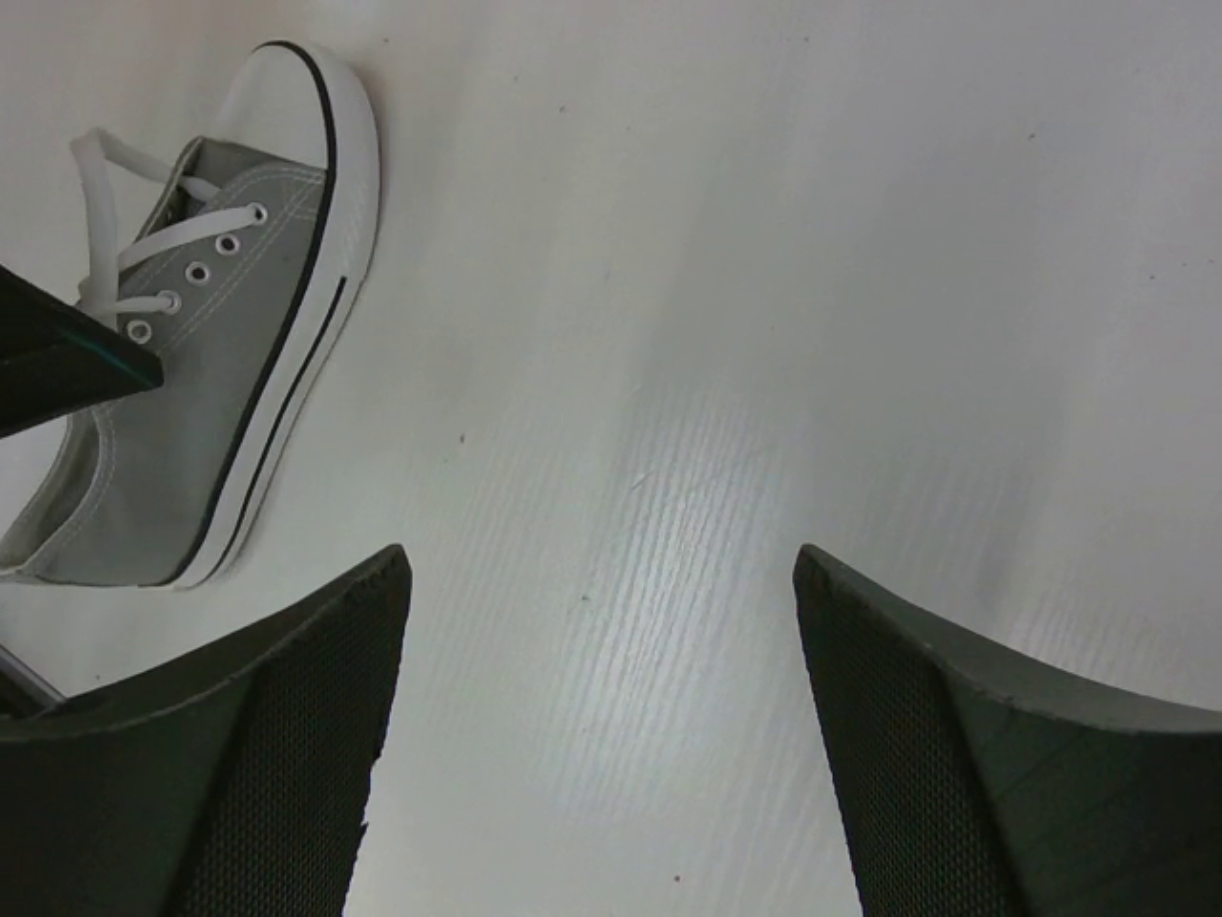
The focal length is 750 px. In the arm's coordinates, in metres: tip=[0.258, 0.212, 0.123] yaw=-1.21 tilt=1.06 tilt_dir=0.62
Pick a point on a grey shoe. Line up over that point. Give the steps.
Grey shoe: at (149, 495)
Going straight down, the gripper lands at: (741, 564)
Gap right in the picture ~ -0.236 m
Gap up in the picture ~ 0.030 m
Picture right, in the arm's axes = (cos(yaw), sin(yaw)) = (cos(-1.21), sin(-1.21)) = (0.353, -0.936)
Picture up, in the arm's axes = (-sin(yaw), cos(yaw)) = (0.936, 0.353)
Move = gap right * picture right + gap up * picture up = -0.236 * (0.353, -0.936) + 0.030 * (0.936, 0.353) = (-0.055, 0.231) m
Goal = tip + move = (0.258, 0.212) + (-0.055, 0.231) = (0.203, 0.443) m
Distance to move = sqrt((-0.055)**2 + 0.231**2) = 0.237 m
Already lined up (within 0.02 m)? 0.237 >= 0.02, so no
